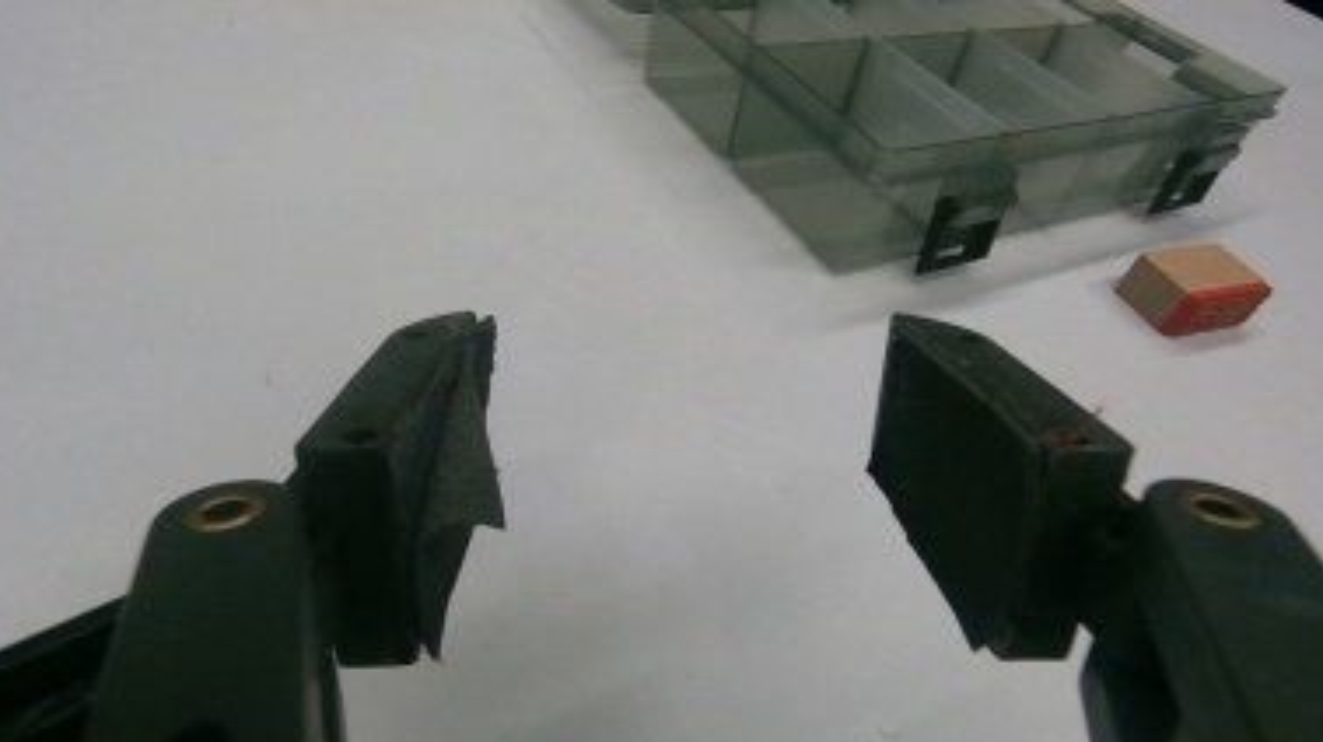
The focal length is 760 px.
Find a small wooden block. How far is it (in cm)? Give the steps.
Location: (1188, 288)
Edges: (1130, 300), (1257, 277)
Size in pixels = √((1257 − 1130)² + (300 − 277)²) = 129 px
Actual size ≈ 3.8 cm
Distance = focal length × actual size / size in pixels = 760 × 3.8 / 129 = 22.4 cm
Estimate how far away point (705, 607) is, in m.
0.15
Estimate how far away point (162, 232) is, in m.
0.19
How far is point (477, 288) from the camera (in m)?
0.20
